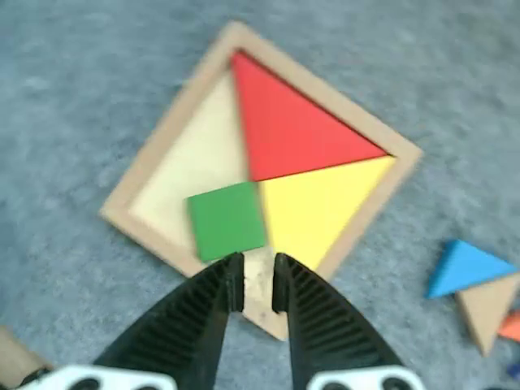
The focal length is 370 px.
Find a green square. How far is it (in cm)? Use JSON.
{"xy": [228, 220], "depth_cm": 18.6}
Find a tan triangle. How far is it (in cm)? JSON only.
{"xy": [487, 307], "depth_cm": 18.2}
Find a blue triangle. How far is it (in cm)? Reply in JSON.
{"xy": [465, 263], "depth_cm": 18.3}
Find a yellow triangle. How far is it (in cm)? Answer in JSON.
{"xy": [321, 214], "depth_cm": 18.6}
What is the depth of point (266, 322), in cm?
18.9
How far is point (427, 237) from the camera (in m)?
0.19
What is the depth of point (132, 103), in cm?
20.0
